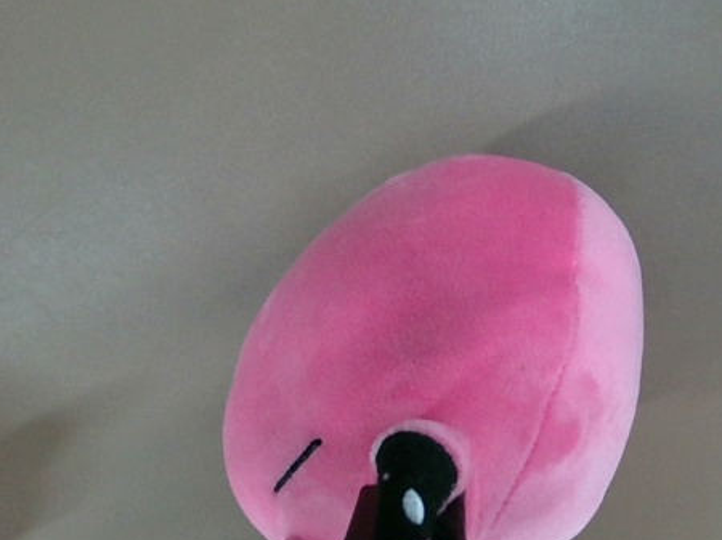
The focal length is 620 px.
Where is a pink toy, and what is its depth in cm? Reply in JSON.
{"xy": [446, 346], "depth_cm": 16.1}
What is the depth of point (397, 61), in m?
0.285
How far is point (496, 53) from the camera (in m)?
0.281
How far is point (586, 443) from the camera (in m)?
0.172
